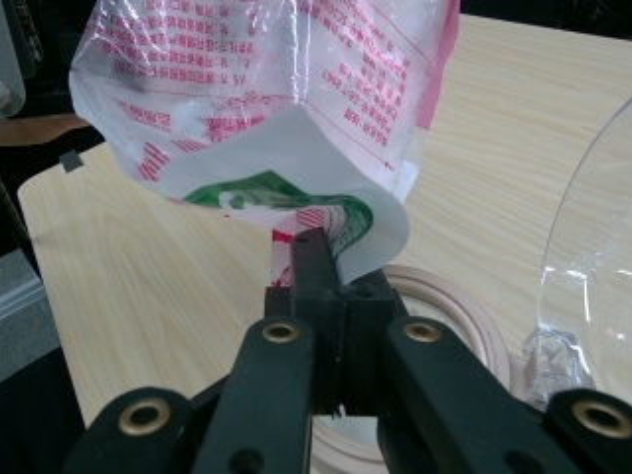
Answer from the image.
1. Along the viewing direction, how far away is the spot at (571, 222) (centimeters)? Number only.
12.6
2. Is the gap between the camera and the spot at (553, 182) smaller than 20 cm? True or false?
false
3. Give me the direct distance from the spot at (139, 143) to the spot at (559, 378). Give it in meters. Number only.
0.133
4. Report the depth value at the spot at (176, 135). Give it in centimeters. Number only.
12.2
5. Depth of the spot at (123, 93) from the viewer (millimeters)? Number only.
121
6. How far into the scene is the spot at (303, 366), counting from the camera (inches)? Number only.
2.6
